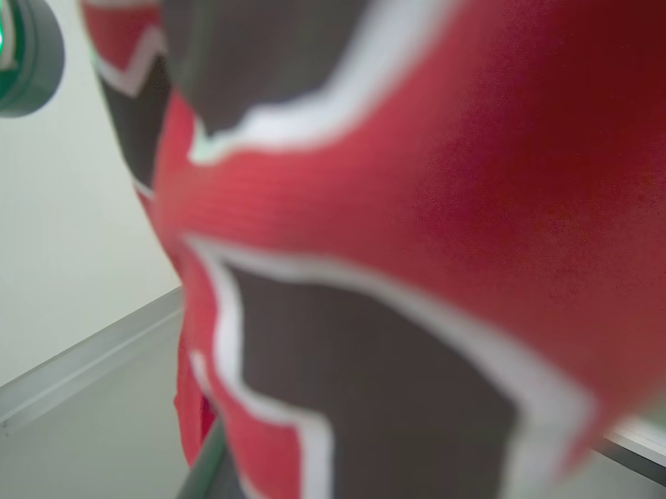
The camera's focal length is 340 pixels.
Need depth of point x=105, y=236 from the camera.
A) 62 millimetres
B) 130 millimetres
C) 272 millimetres
D) 573 millimetres
D
What's the depth to point x=29, y=360?
A) 859 millimetres
B) 2690 millimetres
C) 1520 millimetres
D) 485 millimetres
D
Tell which is farther away: point x=96, y=359 or point x=37, y=181.
A) point x=96, y=359
B) point x=37, y=181
A
What's the depth of point x=67, y=263 in this frame?
A) 365 millimetres
B) 528 millimetres
C) 174 millimetres
D) 252 millimetres
B
Please report the distance between the lens and point x=38, y=235.
A) 488 millimetres
B) 1777 millimetres
C) 931 millimetres
A
Estimate the distance from the camera to point x=71, y=265.
A) 175 millimetres
B) 533 millimetres
C) 305 millimetres
D) 100 millimetres
B
Say how far point x=67, y=263 is from point x=38, y=235.
A) 62 millimetres
B) 31 millimetres
A
distance point x=105, y=236 and point x=71, y=265
A) 9 millimetres
B) 18 millimetres
C) 36 millimetres
D) 72 millimetres
D
